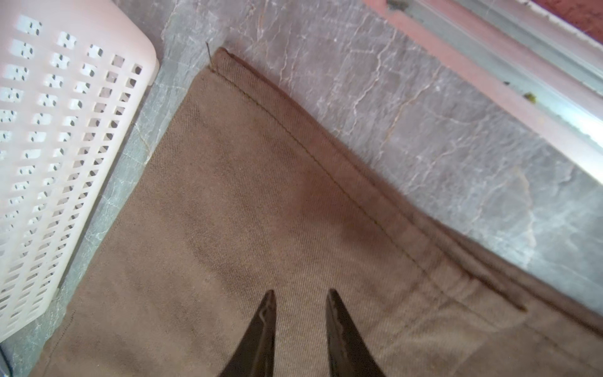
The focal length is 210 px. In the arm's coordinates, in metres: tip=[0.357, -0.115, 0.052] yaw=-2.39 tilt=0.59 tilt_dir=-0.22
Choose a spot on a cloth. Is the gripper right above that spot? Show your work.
Cloth: at (256, 208)
Where the gripper would land: (317, 270)
Error right in the picture ~ -0.043 m
Error up in the picture ~ 0.035 m
Picture right, in the arm's axes = (cos(yaw), sin(yaw)) = (cos(-2.39), sin(-2.39)) = (-0.731, -0.683)
Picture up, in the arm's axes = (-sin(yaw), cos(yaw)) = (0.683, -0.731)
Move = error right * picture right + error up * picture up = -0.043 * (-0.731, -0.683) + 0.035 * (0.683, -0.731) = (0.055, 0.004) m
Goal = tip + move = (0.357, -0.115) + (0.055, 0.004) = (0.412, -0.111) m
Distance to move = sqrt(0.055**2 + 0.004**2) = 0.055 m
Lined up (within 0.02 m)? 0.055 >= 0.02, so no
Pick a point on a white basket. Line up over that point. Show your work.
White basket: at (78, 60)
Where the gripper would land: (317, 270)
Error right in the picture ~ -0.118 m
Error up in the picture ~ 0.113 m
Picture right, in the arm's axes = (cos(yaw), sin(yaw)) = (cos(-2.39), sin(-2.39)) = (-0.731, -0.683)
Picture up, in the arm's axes = (-sin(yaw), cos(yaw)) = (0.683, -0.731)
Move = error right * picture right + error up * picture up = -0.118 * (-0.731, -0.683) + 0.113 * (0.683, -0.731) = (0.163, -0.002) m
Goal = tip + move = (0.357, -0.115) + (0.163, -0.002) = (0.520, -0.117) m
Distance to move = sqrt(0.163**2 + (-0.002)**2) = 0.163 m
Lined up already (within 0.02 m)? 0.163 >= 0.02, so no
